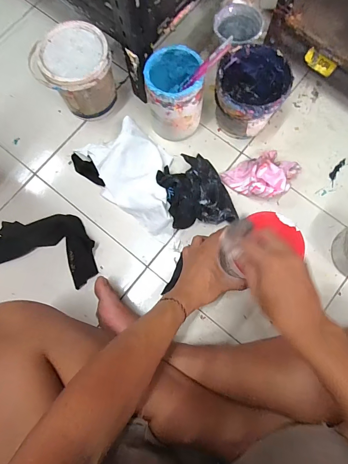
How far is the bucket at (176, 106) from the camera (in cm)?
55.5
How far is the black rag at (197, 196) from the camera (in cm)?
55.9
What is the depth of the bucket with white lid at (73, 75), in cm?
56.9
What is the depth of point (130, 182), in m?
0.530
